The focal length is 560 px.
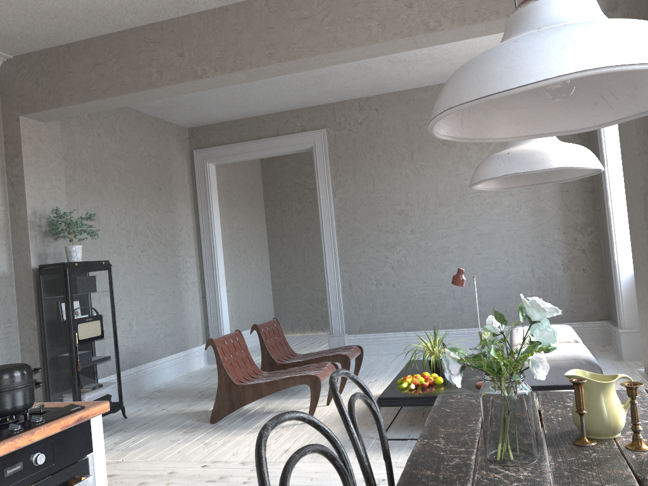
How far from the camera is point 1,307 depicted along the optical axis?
4735 millimetres

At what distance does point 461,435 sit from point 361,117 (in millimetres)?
5931

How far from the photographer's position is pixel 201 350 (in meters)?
7.58

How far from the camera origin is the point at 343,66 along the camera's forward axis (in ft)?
19.5

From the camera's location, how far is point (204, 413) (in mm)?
5071

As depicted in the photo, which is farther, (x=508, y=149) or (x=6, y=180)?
(x=6, y=180)

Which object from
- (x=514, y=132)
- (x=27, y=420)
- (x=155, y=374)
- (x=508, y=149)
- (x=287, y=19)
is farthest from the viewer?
(x=155, y=374)

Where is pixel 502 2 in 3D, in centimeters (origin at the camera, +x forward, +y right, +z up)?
(375, 103, 161)

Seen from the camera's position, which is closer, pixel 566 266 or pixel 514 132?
pixel 514 132

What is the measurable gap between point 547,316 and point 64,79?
4685mm

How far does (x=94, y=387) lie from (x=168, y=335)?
213 cm

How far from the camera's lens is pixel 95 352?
16.0ft

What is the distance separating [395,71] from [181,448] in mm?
4423

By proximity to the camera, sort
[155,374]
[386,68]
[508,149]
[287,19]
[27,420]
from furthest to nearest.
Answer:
[155,374], [386,68], [287,19], [27,420], [508,149]

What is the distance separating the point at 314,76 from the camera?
6188 millimetres

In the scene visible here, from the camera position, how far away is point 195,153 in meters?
7.79

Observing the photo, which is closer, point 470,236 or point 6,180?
point 6,180

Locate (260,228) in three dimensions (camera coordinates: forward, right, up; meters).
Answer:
(9.85, -1.54, 0.26)

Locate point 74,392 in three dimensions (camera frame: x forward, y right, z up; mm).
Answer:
(4626, -2255, -1235)

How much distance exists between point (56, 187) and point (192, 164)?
9.07 ft

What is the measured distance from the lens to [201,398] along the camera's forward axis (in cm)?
568

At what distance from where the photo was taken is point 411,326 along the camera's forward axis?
699 centimetres

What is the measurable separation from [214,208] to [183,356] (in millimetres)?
2049
